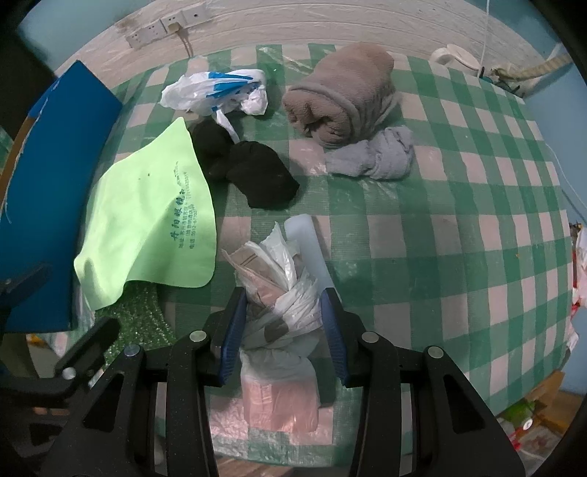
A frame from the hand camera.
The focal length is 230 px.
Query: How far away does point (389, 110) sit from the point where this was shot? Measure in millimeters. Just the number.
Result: 156
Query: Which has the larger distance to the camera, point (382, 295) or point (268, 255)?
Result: point (382, 295)
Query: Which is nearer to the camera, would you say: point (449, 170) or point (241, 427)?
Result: point (241, 427)
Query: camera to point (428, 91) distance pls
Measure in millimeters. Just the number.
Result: 177
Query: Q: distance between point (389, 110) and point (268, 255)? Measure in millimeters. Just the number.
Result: 157
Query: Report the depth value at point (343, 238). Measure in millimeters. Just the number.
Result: 166
